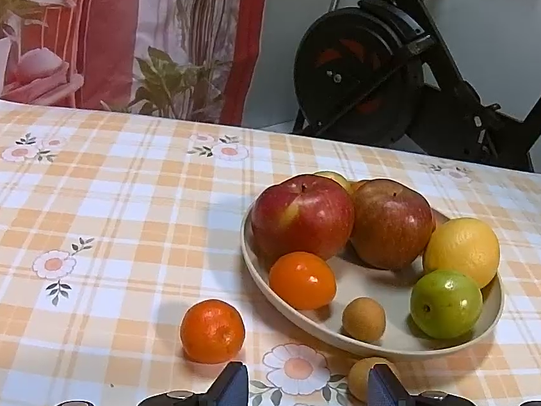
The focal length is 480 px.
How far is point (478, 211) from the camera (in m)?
0.487
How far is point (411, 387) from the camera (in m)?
0.281
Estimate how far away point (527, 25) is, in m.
1.256
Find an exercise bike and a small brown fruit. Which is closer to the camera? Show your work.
Exercise bike: pixel (363, 88), depth ~ 140.3 cm
Small brown fruit: pixel (363, 317), depth ~ 28.5 cm
Comparison: 28.5 < 140.3
Closer to the camera: small brown fruit
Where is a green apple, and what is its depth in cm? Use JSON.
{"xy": [444, 296], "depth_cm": 29.2}
